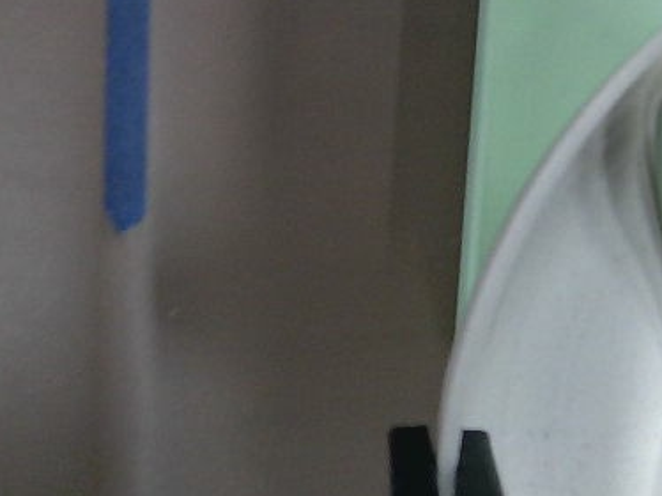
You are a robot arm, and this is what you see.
Who's closer to the camera, the point at (620, 188) or the point at (363, 346)?
That's the point at (620, 188).
How far is the point at (347, 78) from where the picture was taken (inches)? Roughly is fine.
Roughly 9 inches.
What's the distance to the point at (160, 236) from the camera position (inches)? Roughly is fine.
I'd say 9 inches.
How far apart, point to point, are the point at (363, 346) and the point at (620, 188) (inches)? Roughly is fine.
I get 4 inches.
Quick sanity check: the point at (457, 229) more than 6 inches out from the camera? (Y/N)
Y
What's the distance to the point at (351, 397) from the camera position (inches)? Roughly is fine.
Its depth is about 9 inches.
What is the Euclidean distance between the point at (347, 78) and the point at (457, 229) (inches)? Roughly is fine.
Approximately 2 inches.
distance from camera to the point at (209, 45) (inches)? Roughly is fine.
About 8 inches from the camera.
